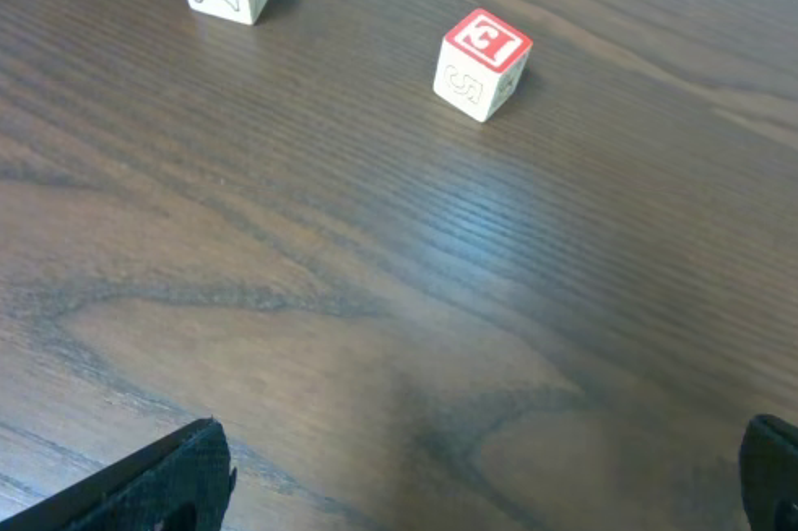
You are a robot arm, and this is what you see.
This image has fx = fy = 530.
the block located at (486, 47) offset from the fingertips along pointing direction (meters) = 0.167
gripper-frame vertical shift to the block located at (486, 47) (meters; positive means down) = -0.063
